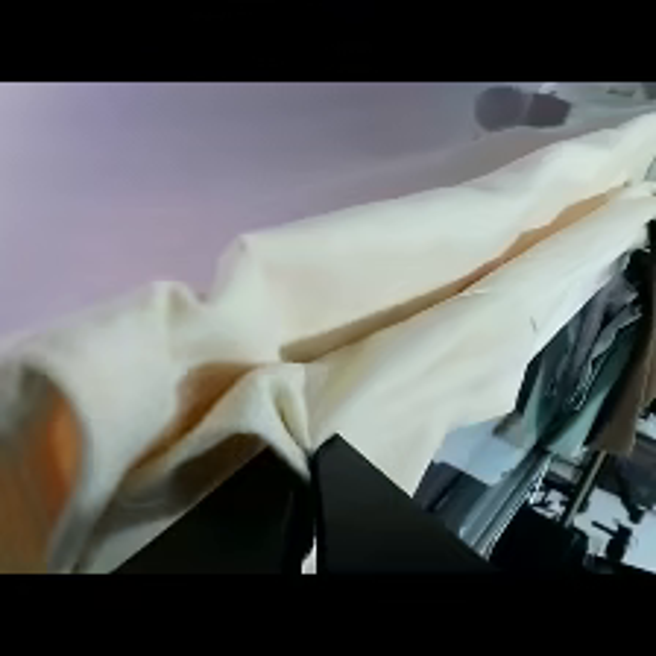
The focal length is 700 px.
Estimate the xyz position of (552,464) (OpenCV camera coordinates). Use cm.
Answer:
(32.8, 16.6, 93.7)

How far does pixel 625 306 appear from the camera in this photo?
806 millimetres

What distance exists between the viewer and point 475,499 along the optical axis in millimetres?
702

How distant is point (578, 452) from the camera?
3.107 ft

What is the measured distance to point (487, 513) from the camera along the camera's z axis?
0.773 meters

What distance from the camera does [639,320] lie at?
82.9 centimetres

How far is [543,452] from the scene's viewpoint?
3.042ft

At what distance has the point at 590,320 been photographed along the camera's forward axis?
31.42 inches

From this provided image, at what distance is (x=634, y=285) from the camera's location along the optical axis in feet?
2.643

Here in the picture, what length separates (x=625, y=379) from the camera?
2.869 ft
